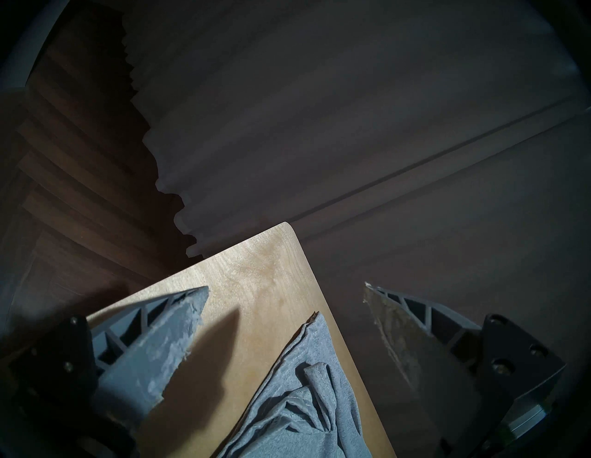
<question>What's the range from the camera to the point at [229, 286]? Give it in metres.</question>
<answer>0.175</answer>
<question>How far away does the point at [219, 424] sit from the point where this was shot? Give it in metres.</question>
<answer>0.117</answer>
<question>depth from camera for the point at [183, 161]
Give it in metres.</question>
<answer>0.997</answer>
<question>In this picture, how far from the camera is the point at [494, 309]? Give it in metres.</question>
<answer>0.688</answer>
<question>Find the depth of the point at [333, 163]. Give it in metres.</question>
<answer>0.781</answer>
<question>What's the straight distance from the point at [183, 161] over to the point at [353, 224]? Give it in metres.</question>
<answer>0.798</answer>
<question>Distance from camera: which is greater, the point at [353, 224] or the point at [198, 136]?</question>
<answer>point at [198, 136]</answer>
